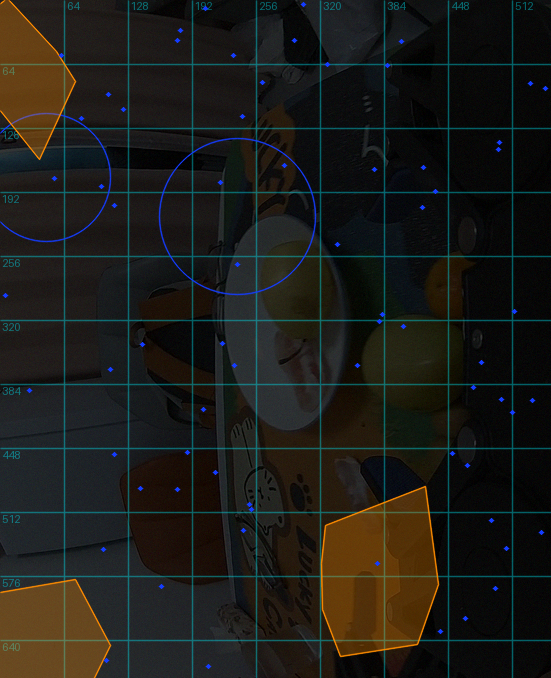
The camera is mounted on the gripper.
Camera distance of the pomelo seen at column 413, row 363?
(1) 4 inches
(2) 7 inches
(2)

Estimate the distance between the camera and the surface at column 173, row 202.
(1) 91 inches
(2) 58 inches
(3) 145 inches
(2)

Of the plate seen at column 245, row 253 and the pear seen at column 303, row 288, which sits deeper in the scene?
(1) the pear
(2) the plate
(2)

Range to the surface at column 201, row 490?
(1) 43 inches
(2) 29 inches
(1)

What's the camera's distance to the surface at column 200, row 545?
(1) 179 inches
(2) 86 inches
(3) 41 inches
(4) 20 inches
(3)

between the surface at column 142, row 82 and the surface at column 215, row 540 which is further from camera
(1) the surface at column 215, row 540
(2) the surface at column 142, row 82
(2)

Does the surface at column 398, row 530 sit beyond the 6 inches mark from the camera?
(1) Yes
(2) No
(2)

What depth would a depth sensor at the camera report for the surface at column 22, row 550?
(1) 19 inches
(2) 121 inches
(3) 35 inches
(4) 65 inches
(3)

